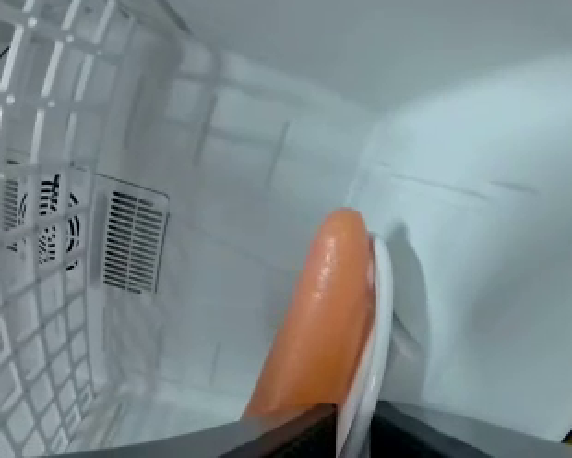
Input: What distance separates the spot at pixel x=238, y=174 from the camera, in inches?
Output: It's roughly 8.9 inches from the lens.
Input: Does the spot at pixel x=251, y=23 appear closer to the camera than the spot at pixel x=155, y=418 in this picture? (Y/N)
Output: Y
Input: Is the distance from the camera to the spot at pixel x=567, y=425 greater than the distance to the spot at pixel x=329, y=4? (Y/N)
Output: N
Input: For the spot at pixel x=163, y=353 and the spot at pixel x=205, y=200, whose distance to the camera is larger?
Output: That's the spot at pixel x=163, y=353.
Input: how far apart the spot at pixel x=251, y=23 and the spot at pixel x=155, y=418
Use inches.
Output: It comes to 14.2 inches.
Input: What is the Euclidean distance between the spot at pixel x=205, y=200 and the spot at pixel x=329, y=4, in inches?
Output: About 6.6 inches, straight-line.
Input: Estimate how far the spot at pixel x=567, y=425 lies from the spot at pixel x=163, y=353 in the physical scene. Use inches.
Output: It's about 12.4 inches.
